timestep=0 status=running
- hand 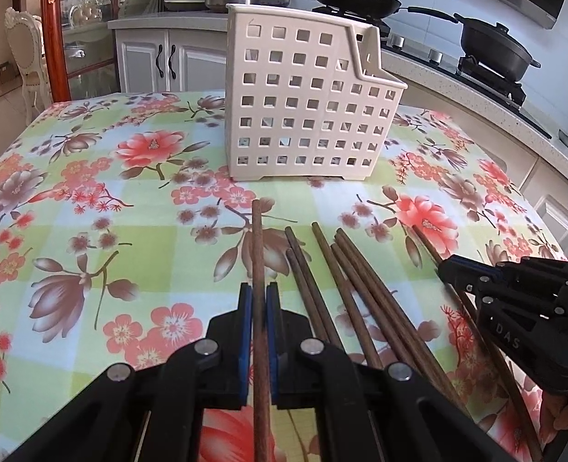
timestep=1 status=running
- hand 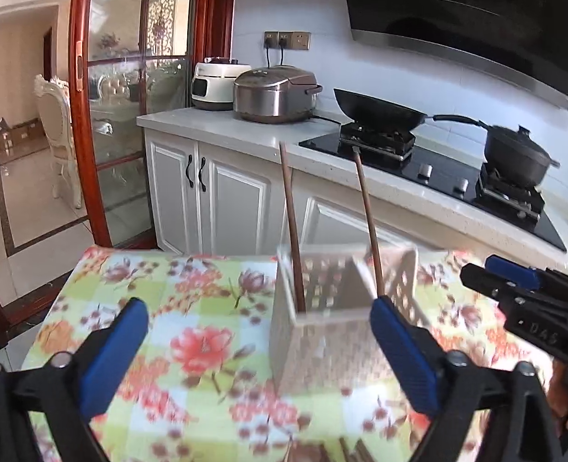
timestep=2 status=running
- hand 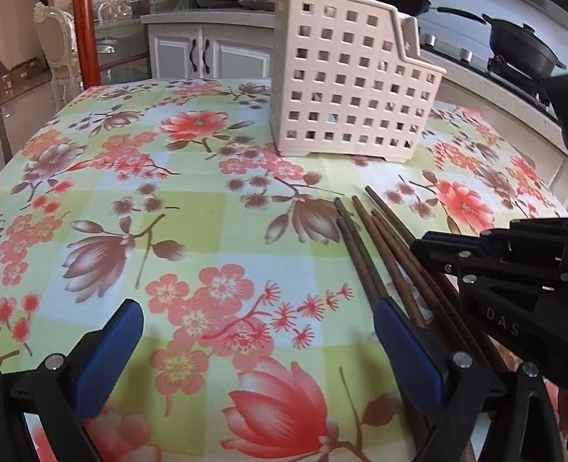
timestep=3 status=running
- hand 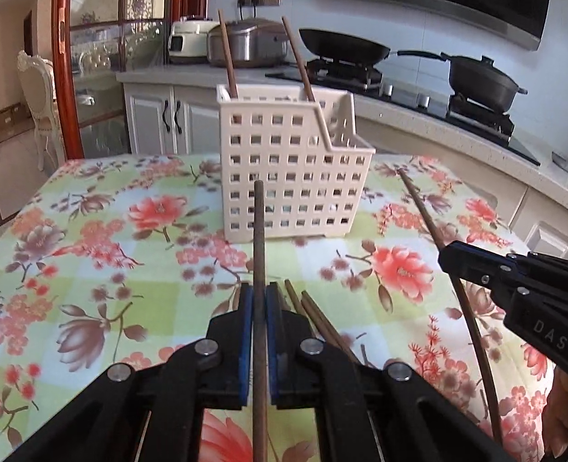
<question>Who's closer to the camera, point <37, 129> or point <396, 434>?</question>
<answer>Point <396, 434> is nearer the lens.</answer>
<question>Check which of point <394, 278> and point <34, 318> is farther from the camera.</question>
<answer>Point <394, 278> is deeper.</answer>
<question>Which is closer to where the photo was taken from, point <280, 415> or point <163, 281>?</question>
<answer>Point <280, 415> is nearer.</answer>
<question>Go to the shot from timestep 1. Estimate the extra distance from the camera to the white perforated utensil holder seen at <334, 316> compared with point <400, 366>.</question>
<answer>110 mm.</answer>
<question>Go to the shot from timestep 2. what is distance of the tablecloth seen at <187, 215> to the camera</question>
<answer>It's 187 mm away.</answer>
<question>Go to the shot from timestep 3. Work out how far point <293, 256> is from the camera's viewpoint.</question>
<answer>Roughly 288 mm.</answer>
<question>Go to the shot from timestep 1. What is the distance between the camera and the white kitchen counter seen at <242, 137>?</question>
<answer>Maybe 806 mm.</answer>
